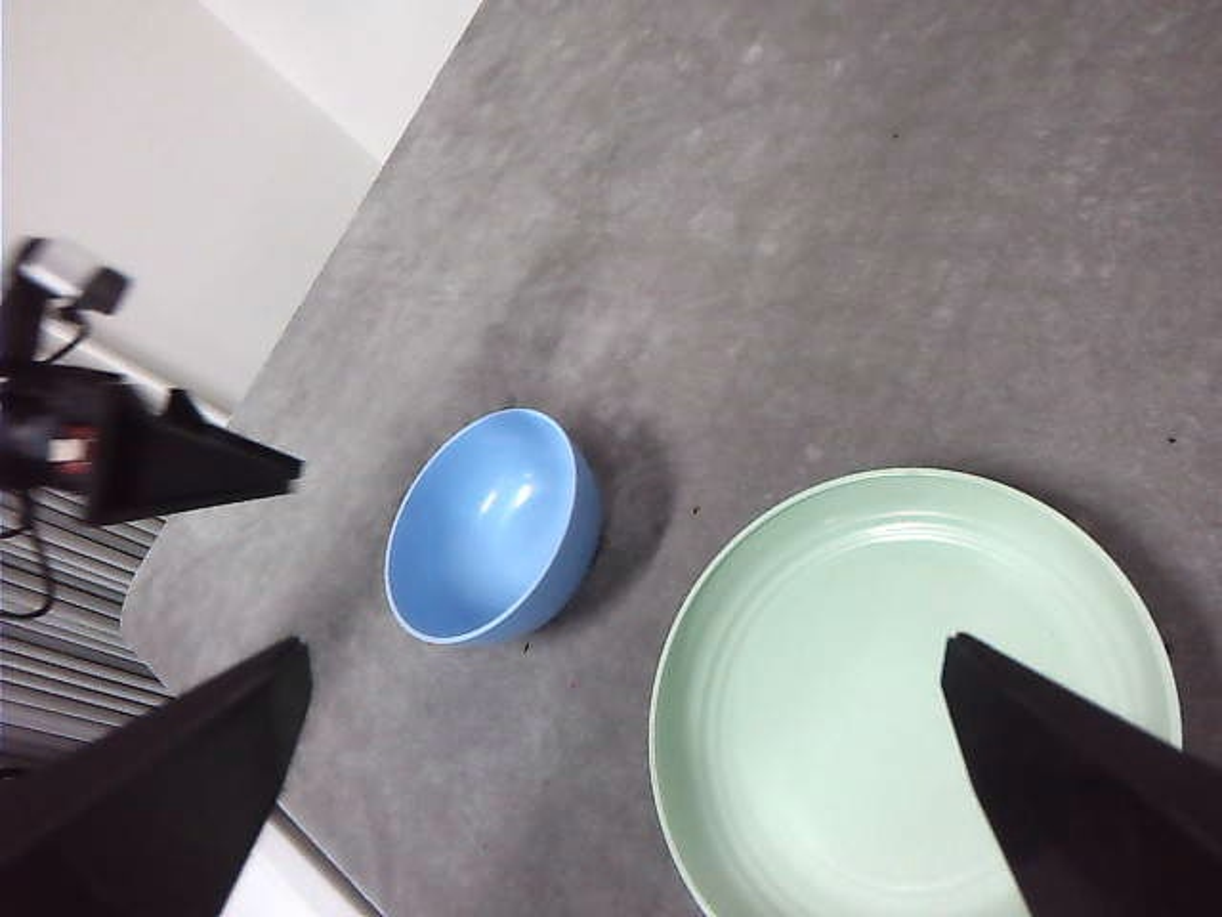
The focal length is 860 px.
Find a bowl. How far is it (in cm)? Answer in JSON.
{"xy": [489, 528], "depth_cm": 51.4}
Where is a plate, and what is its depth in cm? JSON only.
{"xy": [913, 698], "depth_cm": 33.9}
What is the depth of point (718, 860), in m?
0.349
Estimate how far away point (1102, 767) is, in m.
0.086
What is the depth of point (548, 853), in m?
0.404
